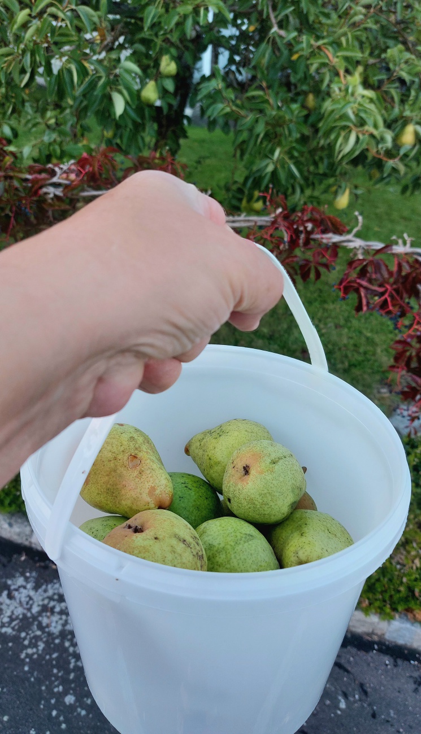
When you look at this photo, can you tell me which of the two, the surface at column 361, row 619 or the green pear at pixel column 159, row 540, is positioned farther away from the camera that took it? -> surface at column 361, row 619
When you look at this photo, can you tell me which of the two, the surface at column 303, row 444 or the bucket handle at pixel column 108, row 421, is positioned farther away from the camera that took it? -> surface at column 303, row 444
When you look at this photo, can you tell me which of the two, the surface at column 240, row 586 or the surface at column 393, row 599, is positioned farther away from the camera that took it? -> surface at column 393, row 599
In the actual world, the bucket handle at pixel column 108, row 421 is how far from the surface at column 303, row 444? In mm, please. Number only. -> 242
